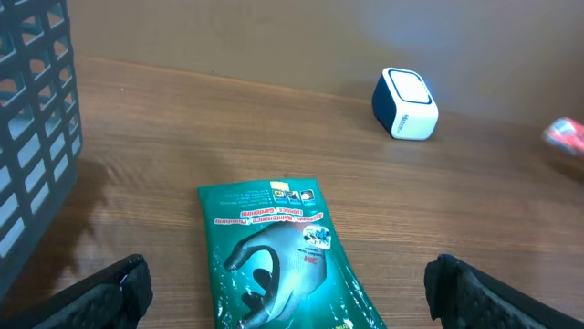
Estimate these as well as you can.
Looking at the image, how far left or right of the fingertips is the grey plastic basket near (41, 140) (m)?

left 0.196 m

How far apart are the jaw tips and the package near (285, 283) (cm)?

16.5 cm

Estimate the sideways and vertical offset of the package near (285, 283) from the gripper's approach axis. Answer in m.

left 0.006 m / down 0.125 m

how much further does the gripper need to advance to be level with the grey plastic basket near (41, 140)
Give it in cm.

14.3 cm

